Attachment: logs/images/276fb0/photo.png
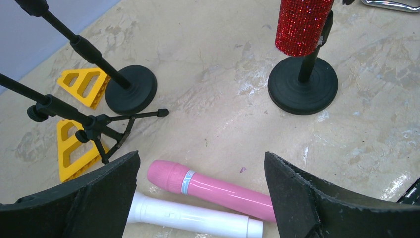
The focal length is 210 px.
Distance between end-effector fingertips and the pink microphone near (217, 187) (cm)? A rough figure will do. 17
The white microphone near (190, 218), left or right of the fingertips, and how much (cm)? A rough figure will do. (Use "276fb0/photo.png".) 2 to the left
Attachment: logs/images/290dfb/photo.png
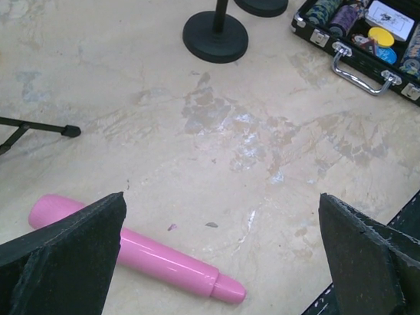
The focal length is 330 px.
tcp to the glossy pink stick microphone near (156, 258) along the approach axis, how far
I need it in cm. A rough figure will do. 6
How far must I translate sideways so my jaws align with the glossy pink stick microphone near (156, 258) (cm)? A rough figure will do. 8 to the left
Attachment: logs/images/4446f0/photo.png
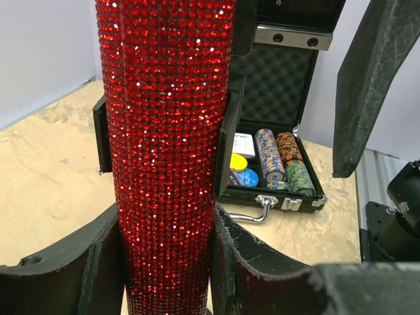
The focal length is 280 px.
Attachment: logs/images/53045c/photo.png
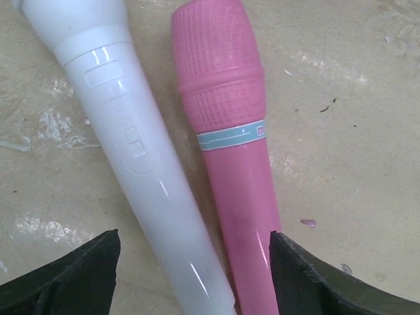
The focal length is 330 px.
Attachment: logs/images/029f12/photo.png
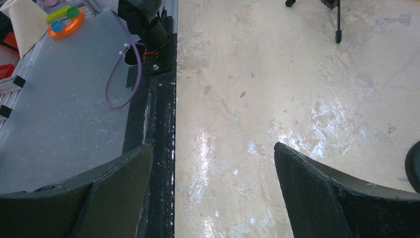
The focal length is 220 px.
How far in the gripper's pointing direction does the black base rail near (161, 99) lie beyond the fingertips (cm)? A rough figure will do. 27
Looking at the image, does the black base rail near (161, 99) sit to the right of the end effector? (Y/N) N
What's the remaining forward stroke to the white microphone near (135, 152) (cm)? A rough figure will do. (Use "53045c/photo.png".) 3
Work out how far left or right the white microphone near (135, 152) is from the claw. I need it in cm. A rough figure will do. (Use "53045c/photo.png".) 3 to the left
